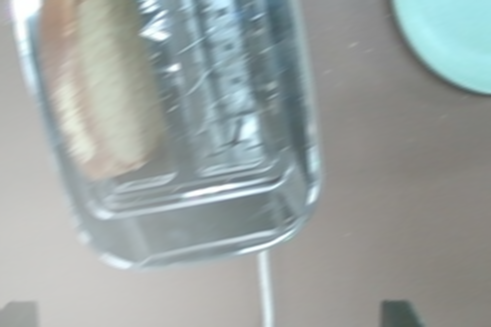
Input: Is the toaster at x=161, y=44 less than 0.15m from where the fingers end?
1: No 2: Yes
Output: 1
